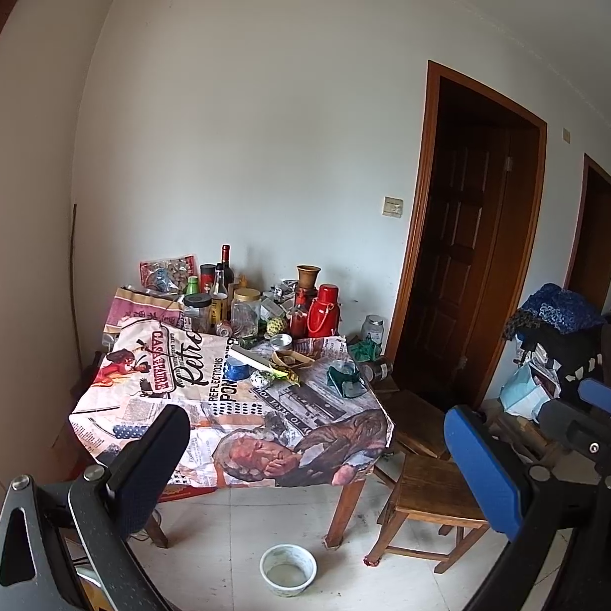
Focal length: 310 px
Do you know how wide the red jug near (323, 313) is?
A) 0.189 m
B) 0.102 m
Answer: B)
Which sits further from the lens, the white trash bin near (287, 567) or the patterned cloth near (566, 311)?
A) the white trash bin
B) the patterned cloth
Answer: B)
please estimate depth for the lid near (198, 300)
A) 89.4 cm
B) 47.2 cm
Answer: A)
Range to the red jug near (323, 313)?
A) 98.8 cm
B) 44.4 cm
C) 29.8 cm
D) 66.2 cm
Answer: A)
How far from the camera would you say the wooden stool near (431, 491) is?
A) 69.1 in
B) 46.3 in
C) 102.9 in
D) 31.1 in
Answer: D)
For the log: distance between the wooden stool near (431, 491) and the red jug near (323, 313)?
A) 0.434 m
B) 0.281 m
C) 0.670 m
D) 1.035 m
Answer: C)
